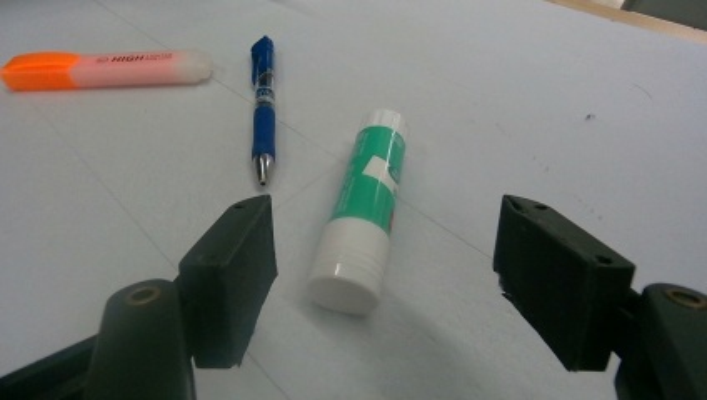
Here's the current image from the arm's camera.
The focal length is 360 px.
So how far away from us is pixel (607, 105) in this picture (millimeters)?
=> It's 230 millimeters away.
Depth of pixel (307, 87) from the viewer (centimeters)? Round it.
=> Maybe 23 centimeters.
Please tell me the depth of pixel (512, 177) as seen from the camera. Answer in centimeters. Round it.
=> The camera is 19 centimeters from pixel (512, 177).
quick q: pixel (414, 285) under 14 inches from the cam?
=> yes
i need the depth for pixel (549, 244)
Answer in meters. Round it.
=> It's about 0.08 meters away.
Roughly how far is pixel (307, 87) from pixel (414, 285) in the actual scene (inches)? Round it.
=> roughly 6 inches
